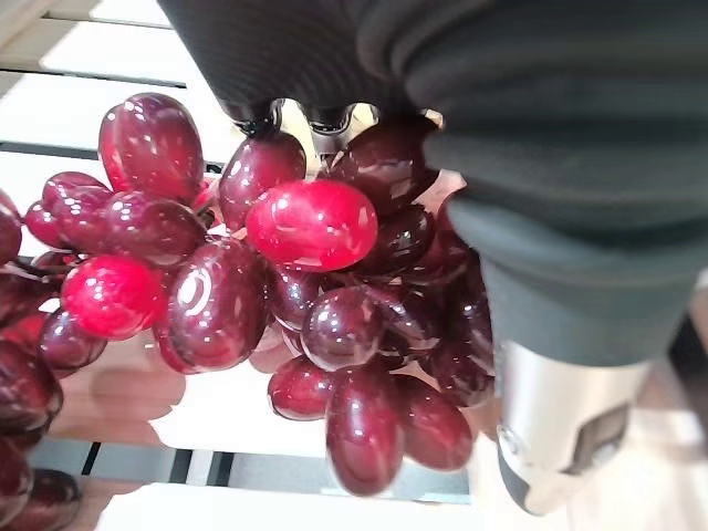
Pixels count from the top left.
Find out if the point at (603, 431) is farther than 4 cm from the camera Yes
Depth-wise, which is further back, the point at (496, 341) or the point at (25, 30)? It would be the point at (25, 30).
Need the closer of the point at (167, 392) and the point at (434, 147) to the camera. It looks like the point at (434, 147) is nearer.
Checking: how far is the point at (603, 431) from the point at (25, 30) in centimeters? 38.9 cm or so.
